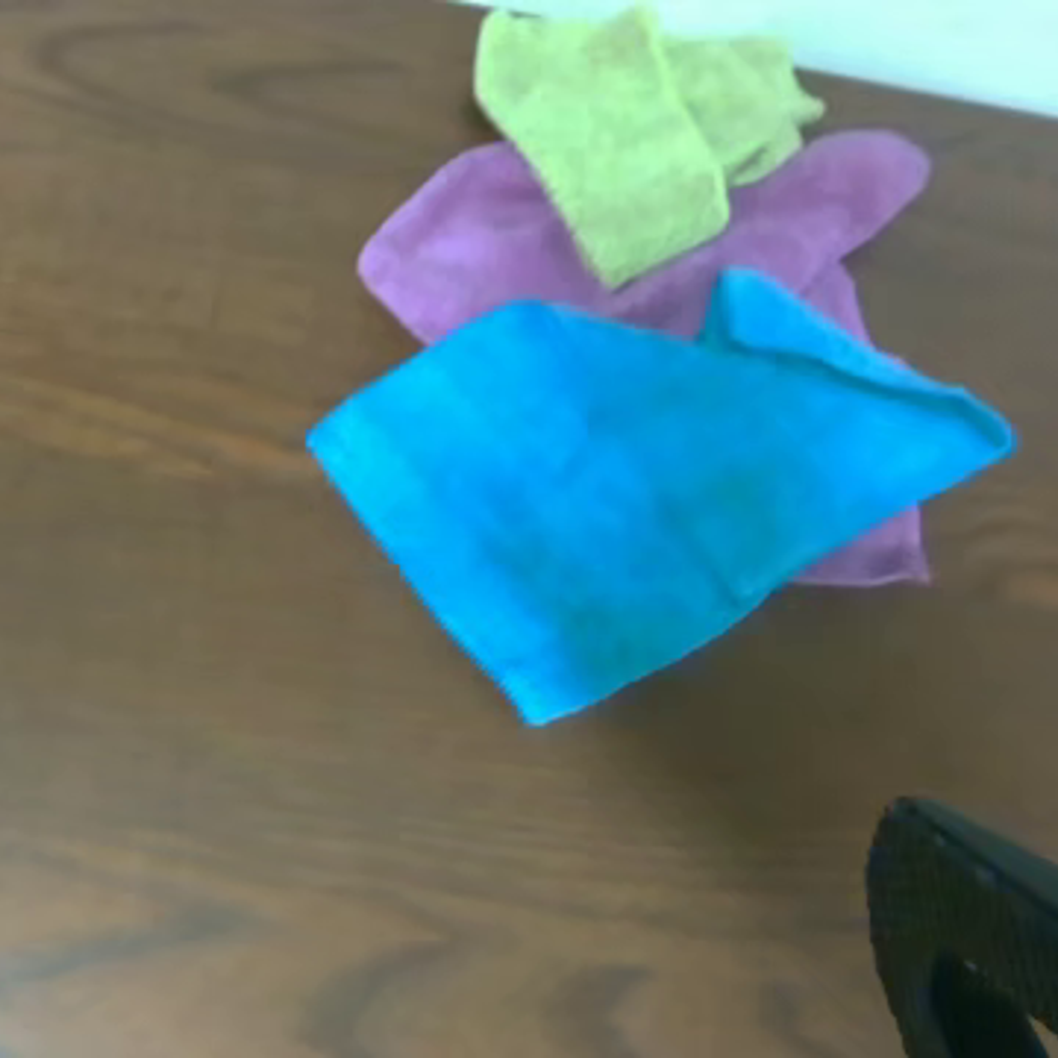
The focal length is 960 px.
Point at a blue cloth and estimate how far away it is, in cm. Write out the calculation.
Pixel: (598, 471)
Edges: (418, 590), (835, 326)
Span in pixels = sqrt((835 - 418)^2 + (590 - 326)^2) = 494 px
Real span ≈ 23.4 cm
Distance from the camera = focal length * real span / span in pixels = 960 * 23.4 / 494 = 45.5 cm
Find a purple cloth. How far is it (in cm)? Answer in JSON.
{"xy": [468, 251], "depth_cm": 47.8}
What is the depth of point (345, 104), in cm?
53.2
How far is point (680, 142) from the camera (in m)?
0.469
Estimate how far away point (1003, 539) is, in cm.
46.6
